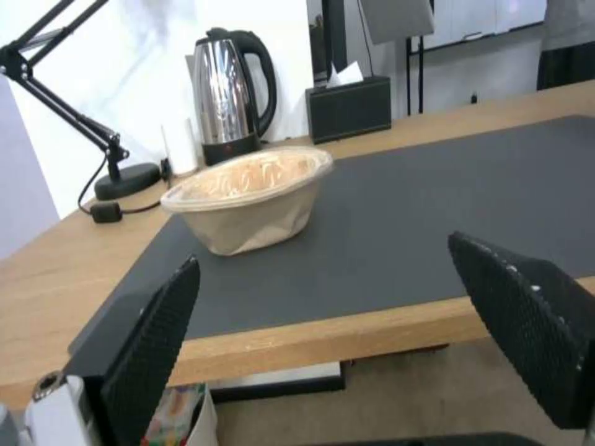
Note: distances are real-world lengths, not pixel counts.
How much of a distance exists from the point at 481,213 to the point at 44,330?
1.665 feet

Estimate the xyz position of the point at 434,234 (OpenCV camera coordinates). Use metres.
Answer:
(0.150, 0.007, 0.324)

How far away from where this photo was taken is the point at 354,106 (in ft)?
2.345

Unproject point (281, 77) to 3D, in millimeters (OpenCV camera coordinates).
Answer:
(-43, -303, 814)

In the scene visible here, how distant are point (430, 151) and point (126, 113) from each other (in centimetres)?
80.8

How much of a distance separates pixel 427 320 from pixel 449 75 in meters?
2.935

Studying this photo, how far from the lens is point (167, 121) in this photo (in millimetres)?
687

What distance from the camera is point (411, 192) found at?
420 millimetres

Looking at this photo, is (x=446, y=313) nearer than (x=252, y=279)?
Yes

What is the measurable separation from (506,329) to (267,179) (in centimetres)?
35.6

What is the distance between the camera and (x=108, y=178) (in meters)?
0.724

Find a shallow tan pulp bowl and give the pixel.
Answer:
(250, 195)

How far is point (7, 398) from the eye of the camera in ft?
0.915

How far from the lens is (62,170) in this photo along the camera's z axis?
92.3 cm

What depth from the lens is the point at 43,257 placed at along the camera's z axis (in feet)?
1.596

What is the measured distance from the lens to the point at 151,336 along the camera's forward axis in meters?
0.086

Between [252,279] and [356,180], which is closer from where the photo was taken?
[252,279]

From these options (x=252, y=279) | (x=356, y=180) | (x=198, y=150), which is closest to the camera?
(x=252, y=279)
